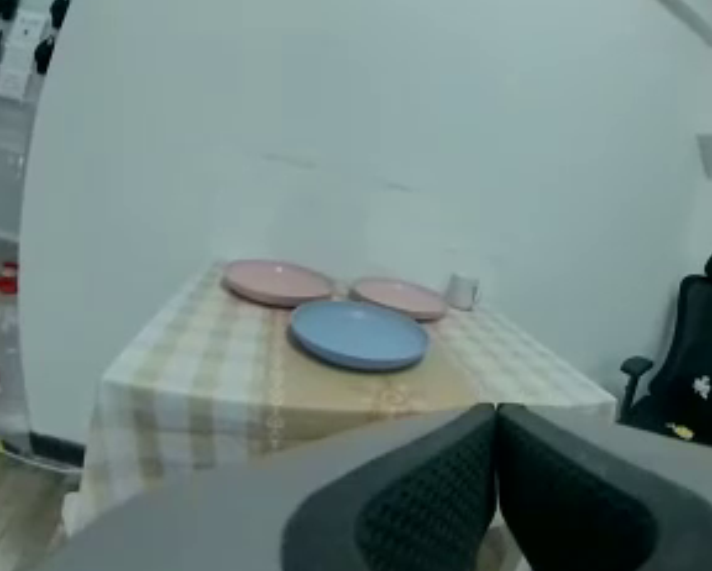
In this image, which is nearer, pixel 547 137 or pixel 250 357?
pixel 250 357

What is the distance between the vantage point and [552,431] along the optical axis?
83 mm

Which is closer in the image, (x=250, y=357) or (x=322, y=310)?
(x=250, y=357)

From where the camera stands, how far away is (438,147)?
3.143 ft

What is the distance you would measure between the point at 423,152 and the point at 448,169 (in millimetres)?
87

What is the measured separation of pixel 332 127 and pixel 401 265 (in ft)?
1.363

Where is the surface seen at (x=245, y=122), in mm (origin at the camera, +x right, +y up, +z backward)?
(-286, 388, -896)

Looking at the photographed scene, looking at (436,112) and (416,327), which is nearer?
(416,327)

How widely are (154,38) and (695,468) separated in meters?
1.139

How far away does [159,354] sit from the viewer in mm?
510

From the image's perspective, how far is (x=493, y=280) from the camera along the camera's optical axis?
1097 mm

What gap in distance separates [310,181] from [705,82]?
166.8cm

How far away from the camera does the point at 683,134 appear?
1024 mm

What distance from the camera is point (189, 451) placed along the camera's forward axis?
1.508 feet

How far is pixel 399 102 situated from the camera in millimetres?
912

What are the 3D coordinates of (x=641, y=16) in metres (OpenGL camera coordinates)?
(0.978, 0.988, -0.861)

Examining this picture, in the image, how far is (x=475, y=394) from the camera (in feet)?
1.825

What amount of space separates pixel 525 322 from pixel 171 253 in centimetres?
105.5

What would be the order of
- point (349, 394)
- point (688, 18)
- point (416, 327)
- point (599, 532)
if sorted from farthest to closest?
1. point (688, 18)
2. point (416, 327)
3. point (349, 394)
4. point (599, 532)

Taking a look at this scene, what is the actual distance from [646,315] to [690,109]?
3.018 ft

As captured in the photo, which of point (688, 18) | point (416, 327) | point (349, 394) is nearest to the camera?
point (349, 394)

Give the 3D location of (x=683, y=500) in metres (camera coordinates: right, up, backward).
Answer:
(0.053, -0.041, -0.045)

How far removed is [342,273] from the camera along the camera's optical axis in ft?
3.389
